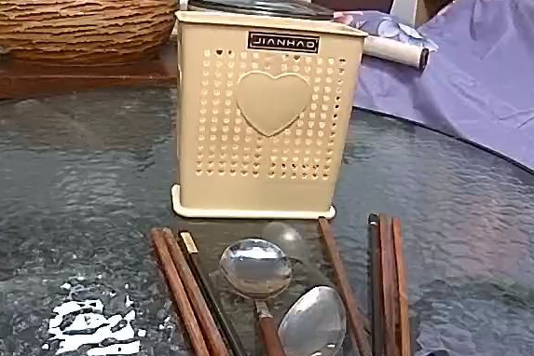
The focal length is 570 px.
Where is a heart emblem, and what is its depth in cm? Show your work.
Position in the image: (264, 114)
Endpoints: (246, 118), (297, 73)
Apparent span = sqrt((297 - 246)^2 + (118 - 73)^2) = 68 px
True span: about 5.1 cm
Depth = focal length * true span / apparent span = 570 * 5.1 / 68 = 42.8 cm
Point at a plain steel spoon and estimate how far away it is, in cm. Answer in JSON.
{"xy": [315, 328], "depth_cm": 30.0}
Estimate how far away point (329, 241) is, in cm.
41.1
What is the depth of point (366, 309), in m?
0.344
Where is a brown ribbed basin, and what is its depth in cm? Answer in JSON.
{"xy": [82, 20], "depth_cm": 93.0}
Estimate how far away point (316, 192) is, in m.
0.456
